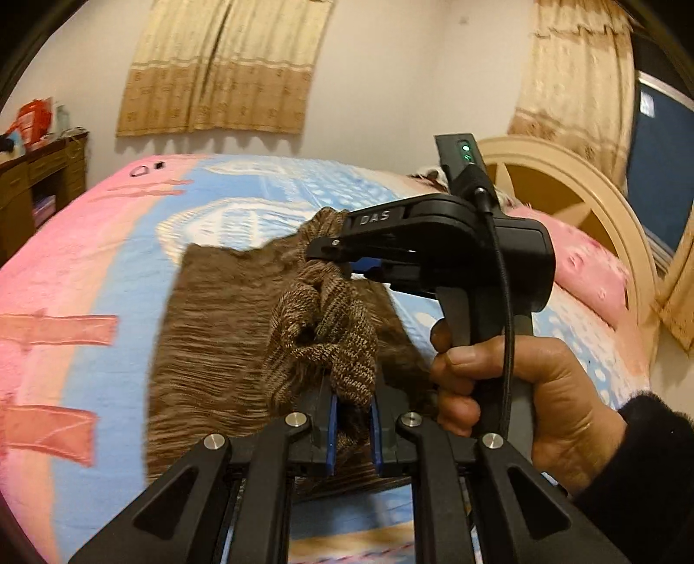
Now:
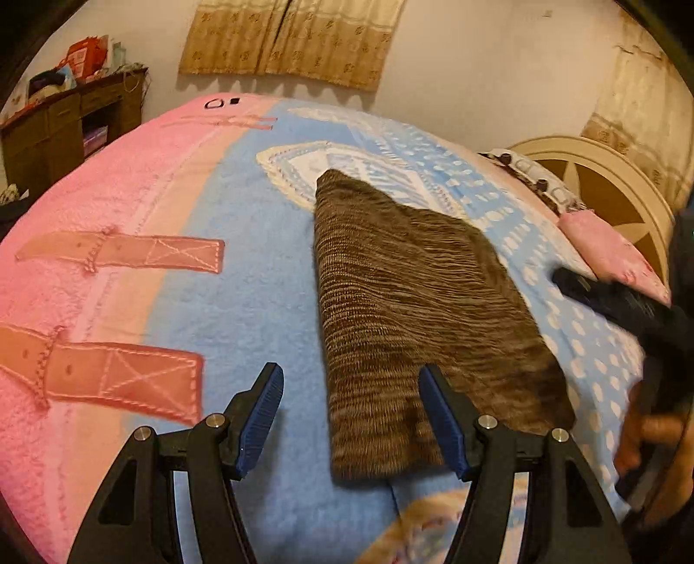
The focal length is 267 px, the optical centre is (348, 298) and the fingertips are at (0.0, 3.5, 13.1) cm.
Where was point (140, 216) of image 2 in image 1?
[61, 299]
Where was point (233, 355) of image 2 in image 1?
[114, 413]
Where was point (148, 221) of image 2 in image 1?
[66, 303]
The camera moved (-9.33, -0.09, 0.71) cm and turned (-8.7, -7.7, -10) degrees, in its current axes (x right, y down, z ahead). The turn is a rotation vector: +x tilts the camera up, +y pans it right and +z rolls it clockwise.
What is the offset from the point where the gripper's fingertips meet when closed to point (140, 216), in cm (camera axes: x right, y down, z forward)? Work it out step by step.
Same point in image 1: (61, 299)
Lens distortion: too large to triangulate
Estimated depth ≈ 19.5 cm
Right of the camera ≈ -20.6 cm
Down from the camera ≈ -8.1 cm
From the fingertips = (right, down, depth) - fingertips = (-20.6, -8.1, 19.5) - (0.0, 3.5, 13.1) = (-20.6, -11.6, 6.4) cm
If I closed now, would that point be between the fingertips? no
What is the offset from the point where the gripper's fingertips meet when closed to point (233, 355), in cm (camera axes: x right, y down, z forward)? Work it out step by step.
Same point in image 1: (114, 413)
Lens distortion: too large to triangulate
Estimated depth ≈ 15.1 cm
Right of the camera ≈ -7.1 cm
Down from the camera ≈ 3.5 cm
From the fingertips = (right, down, depth) - fingertips = (-7.1, 3.5, 15.1) - (0.0, 3.5, 13.1) = (-7.1, 0.0, 2.0) cm
If I closed now, would that point be between the fingertips? no
